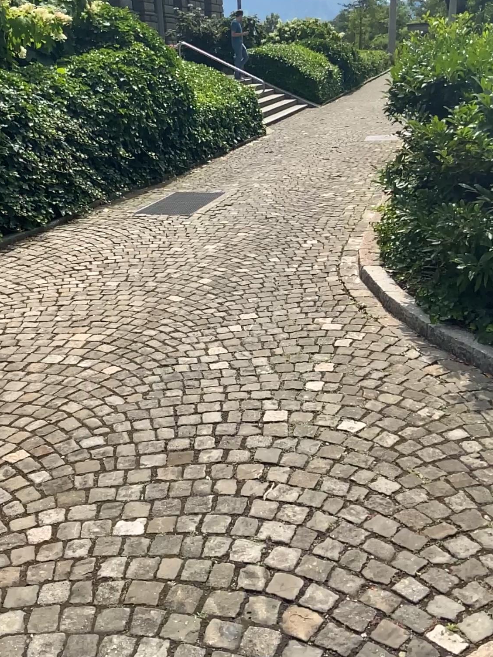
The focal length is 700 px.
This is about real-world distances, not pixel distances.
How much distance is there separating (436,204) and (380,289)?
65 centimetres

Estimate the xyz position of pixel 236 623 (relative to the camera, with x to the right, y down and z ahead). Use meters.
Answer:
(-0.03, 0.78, 1.88)

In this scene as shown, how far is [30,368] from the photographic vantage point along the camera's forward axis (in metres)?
3.57

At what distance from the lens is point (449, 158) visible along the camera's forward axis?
3747 mm

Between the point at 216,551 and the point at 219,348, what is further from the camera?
the point at 219,348

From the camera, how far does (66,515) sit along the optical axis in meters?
2.38

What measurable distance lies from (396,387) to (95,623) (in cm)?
174

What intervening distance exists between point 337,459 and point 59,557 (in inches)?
41.0

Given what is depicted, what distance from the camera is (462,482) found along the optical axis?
8.01 ft

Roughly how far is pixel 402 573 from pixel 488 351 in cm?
157

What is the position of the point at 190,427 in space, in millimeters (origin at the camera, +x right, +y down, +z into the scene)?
(-233, 410, 2917)

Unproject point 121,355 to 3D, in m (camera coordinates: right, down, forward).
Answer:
(-0.66, 0.14, 3.68)

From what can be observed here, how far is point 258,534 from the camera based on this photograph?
2.22m

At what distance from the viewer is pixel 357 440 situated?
274 centimetres

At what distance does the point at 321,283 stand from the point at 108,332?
1.48 meters

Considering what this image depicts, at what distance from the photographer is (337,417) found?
9.61 ft

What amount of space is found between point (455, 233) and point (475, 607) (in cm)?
214

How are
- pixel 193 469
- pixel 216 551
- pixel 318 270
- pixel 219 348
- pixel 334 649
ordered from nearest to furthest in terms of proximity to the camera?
pixel 334 649 → pixel 216 551 → pixel 193 469 → pixel 219 348 → pixel 318 270

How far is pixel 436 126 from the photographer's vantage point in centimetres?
366

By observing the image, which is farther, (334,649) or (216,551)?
(216,551)

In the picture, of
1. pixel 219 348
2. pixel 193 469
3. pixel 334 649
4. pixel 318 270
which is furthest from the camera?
pixel 318 270

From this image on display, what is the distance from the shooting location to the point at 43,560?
85.4 inches

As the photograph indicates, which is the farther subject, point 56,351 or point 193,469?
point 56,351
